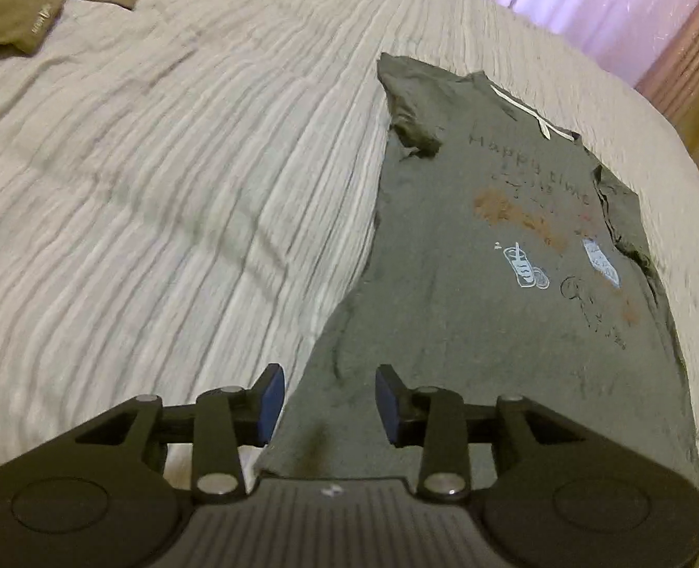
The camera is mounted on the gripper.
Operator: What's the z-distance of the striped bedspread at <141, 196> from the camera?
Robot: 24.6 centimeters.
Operator: Estimate the depth separation of the spot at <273, 49> relative to the spot at <50, 170>.
Robot: 16.6 centimeters.
Operator: I need the actual distance from the spot at <546, 483> to the spot at <373, 552>, not the on-screen one.
Robot: 3.4 centimeters.
Operator: Give the depth of the grey printed T-shirt at <485, 279> relative to the camera.
Robot: 30.2 centimeters.
Operator: distance camera the spot at <30, 402>
Robot: 15.7 centimeters.
Operator: is the spot at <609, 292> more distant from the lens than the spot at <546, 483>
Robot: Yes.
